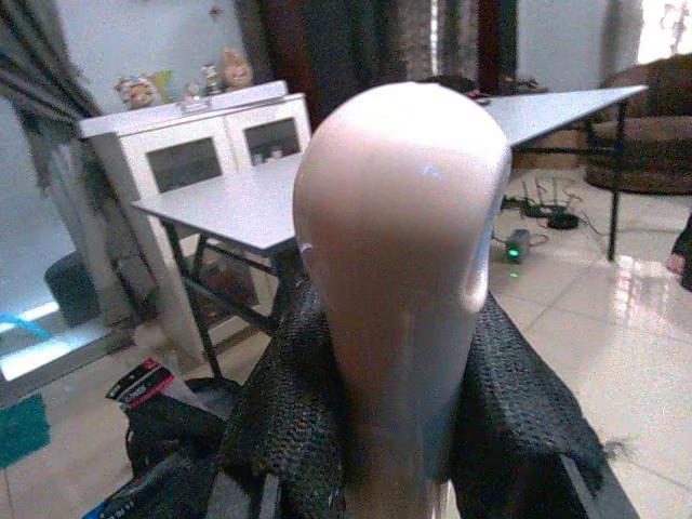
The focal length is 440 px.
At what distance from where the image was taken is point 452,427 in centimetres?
6.8

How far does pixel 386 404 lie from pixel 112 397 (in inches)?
41.82

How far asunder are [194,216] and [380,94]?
85.8cm

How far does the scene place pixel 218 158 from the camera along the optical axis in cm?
139.4

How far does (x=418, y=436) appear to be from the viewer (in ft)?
0.21

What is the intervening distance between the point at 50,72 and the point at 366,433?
160.7 centimetres

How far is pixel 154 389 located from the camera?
37.65 inches

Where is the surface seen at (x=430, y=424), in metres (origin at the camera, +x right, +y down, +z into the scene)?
(0.012, 0.024, 0.064)

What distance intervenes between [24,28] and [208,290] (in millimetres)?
934

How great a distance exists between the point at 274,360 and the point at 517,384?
0.04 m

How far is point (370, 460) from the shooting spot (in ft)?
0.23

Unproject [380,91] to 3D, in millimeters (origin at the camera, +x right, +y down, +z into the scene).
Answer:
(4, -25, 65)

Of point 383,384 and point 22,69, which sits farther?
point 22,69

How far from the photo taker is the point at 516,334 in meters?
0.07

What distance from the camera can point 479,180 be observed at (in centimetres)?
5.9

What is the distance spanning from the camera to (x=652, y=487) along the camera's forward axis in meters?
0.88

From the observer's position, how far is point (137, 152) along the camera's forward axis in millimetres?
1236

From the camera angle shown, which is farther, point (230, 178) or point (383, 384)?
point (230, 178)

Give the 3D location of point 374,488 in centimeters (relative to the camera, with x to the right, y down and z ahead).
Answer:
(0.4, 3.8, 7.4)

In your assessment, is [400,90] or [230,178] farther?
[230,178]

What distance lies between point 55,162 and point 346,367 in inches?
65.39
